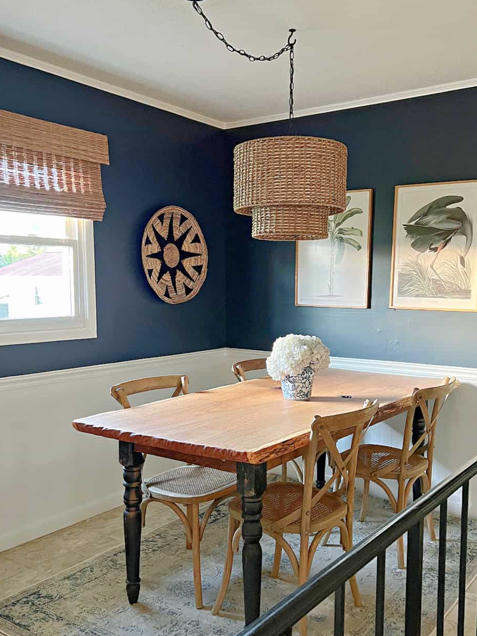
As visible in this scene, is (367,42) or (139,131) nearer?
(367,42)

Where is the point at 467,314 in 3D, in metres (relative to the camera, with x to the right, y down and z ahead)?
(1.42, -0.02, 3.85)

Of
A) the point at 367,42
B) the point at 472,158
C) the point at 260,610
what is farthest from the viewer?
the point at 472,158

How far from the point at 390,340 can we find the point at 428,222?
31.6 inches

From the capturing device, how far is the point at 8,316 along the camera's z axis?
137 inches

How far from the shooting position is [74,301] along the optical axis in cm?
383

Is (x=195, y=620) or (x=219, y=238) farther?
(x=219, y=238)

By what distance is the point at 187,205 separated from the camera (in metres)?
4.59

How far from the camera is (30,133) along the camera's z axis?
11.2 ft

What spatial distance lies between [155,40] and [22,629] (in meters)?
2.76

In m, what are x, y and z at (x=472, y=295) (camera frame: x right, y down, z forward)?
(1.43, -0.14, 3.80)

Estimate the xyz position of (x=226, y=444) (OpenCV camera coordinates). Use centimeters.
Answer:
(-5, 47, 234)

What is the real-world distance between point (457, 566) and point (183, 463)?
2416 millimetres

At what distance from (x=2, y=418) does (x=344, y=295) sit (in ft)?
7.63

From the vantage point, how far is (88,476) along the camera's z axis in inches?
153

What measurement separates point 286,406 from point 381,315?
4.65ft

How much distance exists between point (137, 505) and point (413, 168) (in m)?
2.71

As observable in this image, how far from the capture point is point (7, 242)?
3.45m

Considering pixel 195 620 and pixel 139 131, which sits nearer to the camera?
pixel 195 620

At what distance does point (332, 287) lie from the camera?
440 centimetres

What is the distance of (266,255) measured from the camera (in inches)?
187

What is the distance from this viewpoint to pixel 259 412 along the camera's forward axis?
2905 mm

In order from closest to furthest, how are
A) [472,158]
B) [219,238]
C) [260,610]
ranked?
[260,610] < [472,158] < [219,238]
